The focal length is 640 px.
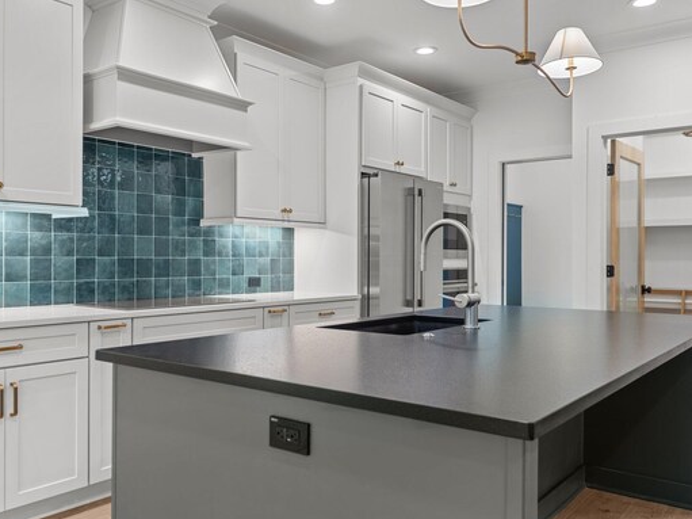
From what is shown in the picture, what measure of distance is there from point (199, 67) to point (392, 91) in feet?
5.73

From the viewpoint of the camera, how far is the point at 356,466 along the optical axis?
4.17 ft

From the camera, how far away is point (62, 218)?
3327mm

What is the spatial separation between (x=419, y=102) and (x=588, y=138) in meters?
1.30

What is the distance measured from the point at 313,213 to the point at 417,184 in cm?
89

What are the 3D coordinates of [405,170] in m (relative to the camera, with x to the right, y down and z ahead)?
(0.46, -0.69, 4.96)

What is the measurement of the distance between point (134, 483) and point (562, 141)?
455 cm

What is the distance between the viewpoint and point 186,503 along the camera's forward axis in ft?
5.12

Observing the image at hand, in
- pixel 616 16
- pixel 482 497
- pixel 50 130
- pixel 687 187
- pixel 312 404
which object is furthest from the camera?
pixel 687 187

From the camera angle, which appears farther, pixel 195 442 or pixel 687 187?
pixel 687 187

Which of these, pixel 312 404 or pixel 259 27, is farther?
pixel 259 27

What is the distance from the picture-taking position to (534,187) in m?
7.31

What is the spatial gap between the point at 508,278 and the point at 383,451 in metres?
5.84

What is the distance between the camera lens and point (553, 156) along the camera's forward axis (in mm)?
5333

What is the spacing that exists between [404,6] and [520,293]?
4183 millimetres

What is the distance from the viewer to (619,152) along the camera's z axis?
4.84 m

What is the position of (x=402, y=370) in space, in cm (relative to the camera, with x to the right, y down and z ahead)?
(13, 25, 145)

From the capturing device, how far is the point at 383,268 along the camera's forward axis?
4494 millimetres

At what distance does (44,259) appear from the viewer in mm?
3250

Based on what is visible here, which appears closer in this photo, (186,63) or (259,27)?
(186,63)

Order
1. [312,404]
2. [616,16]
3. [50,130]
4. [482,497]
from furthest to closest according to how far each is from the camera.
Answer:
[616,16] > [50,130] > [312,404] > [482,497]

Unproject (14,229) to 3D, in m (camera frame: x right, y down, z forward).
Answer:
(-1.64, -0.15, 3.13)

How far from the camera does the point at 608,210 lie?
4.70m
